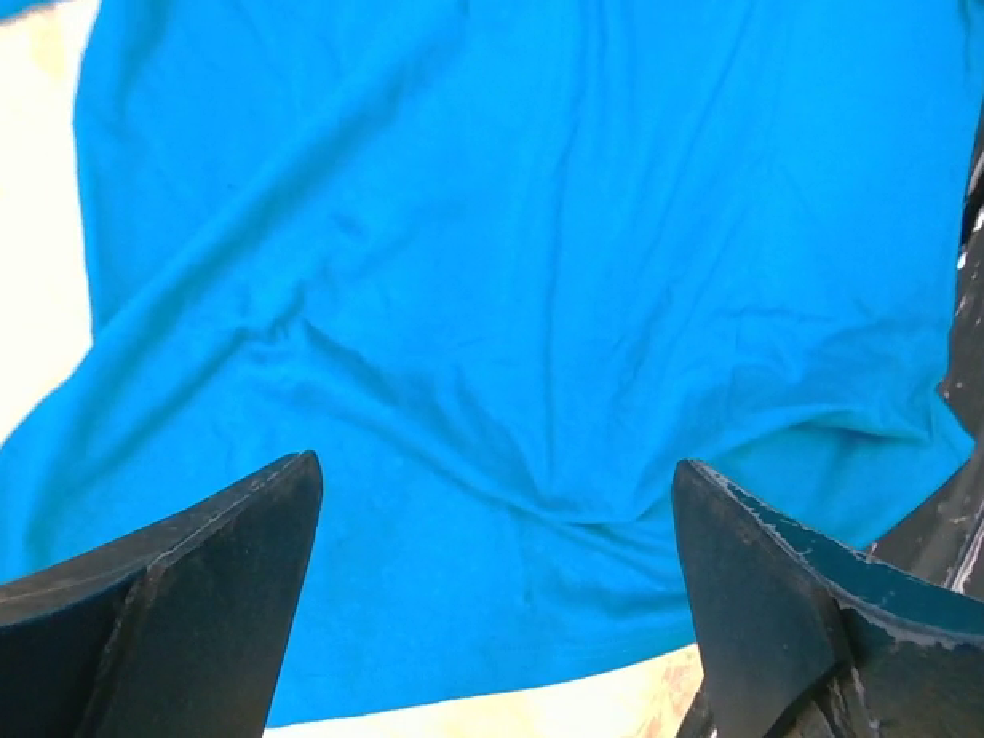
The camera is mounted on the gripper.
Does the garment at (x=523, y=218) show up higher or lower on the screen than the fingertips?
higher
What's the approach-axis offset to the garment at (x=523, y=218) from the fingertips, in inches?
6.5 in
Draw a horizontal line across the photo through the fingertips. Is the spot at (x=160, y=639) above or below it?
below
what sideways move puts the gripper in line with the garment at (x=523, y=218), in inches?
0.2 in to the right
